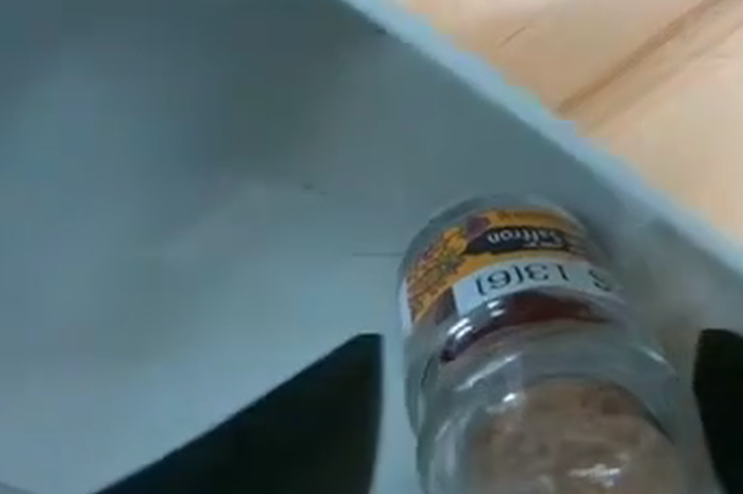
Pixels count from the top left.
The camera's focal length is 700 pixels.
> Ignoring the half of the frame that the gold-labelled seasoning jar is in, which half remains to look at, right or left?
left
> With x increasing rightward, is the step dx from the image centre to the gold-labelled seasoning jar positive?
yes
